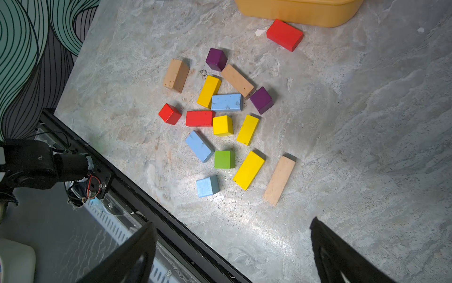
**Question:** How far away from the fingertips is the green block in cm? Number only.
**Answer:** 19.3

